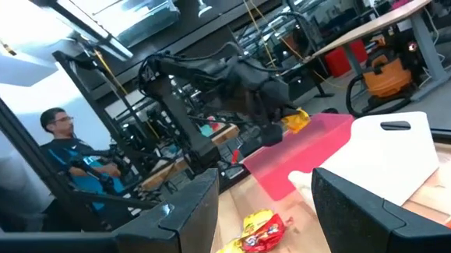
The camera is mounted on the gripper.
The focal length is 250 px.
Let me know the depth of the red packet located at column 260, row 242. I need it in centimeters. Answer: About 41.1cm from the camera.
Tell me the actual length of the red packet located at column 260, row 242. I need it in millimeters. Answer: 74mm end to end.
